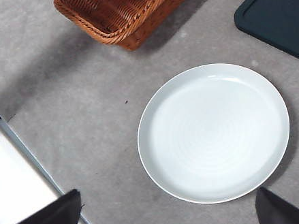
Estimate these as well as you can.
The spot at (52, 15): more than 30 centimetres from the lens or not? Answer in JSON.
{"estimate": true}
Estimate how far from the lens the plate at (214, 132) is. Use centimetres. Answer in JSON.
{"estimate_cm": 37.9}
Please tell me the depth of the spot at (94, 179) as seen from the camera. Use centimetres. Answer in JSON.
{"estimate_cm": 41.8}
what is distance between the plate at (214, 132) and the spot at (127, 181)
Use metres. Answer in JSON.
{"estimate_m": 0.129}
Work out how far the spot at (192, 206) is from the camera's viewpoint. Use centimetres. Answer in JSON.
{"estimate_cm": 35.1}
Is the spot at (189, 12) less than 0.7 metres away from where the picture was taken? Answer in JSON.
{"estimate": true}
